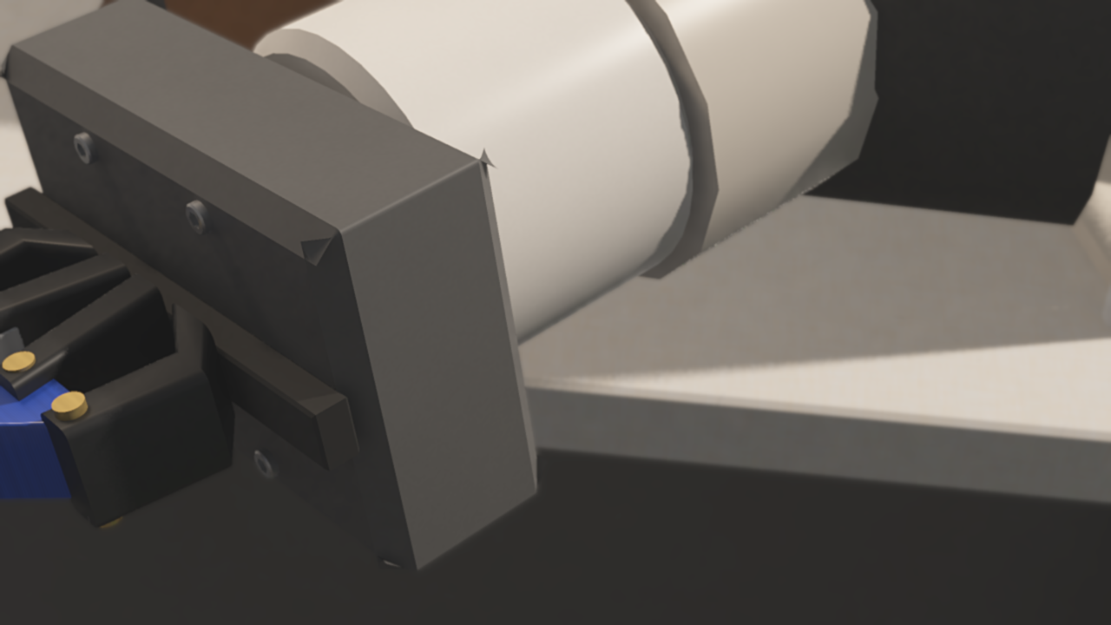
Checking: how far is point <178, 426> from my camera right now?
Looks like 25.3 cm.
Depth to point <365, 255>, please.
Estimated at 24.1 cm.
What's the depth to point <529, 424>?
That's 27.7 cm.
Can you tell if point <312, 54> is more than 20 cm away from the camera? Answer yes or no.
Yes
From the camera's point of view, is point <46, 269> more than 50 cm away? Answer yes or no.
No
